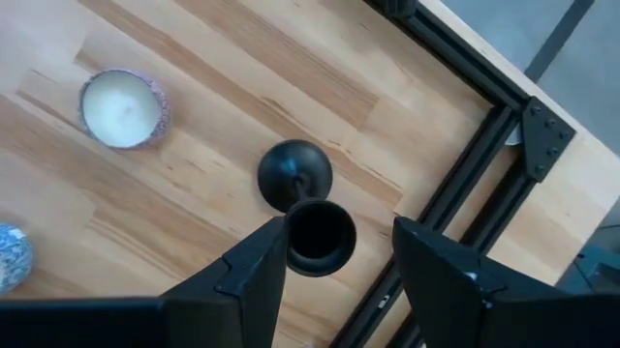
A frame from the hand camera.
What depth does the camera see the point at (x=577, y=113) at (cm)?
135.9
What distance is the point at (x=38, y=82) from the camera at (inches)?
9.9
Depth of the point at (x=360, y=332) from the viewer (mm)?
320
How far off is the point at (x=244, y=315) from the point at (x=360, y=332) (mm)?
299
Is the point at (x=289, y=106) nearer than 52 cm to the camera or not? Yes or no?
Yes.
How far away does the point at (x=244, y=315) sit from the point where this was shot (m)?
0.060
